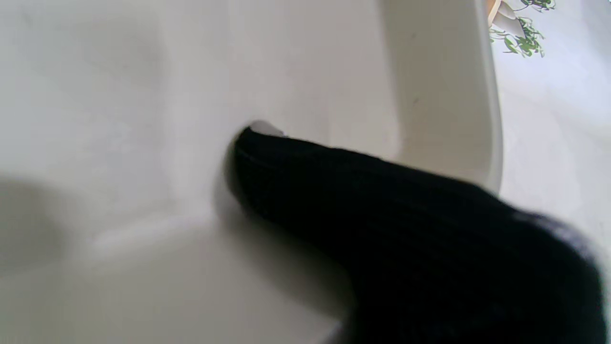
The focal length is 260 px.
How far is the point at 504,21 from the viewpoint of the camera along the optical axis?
0.423m

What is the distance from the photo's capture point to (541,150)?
1.018 ft

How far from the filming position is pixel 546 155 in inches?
12.19
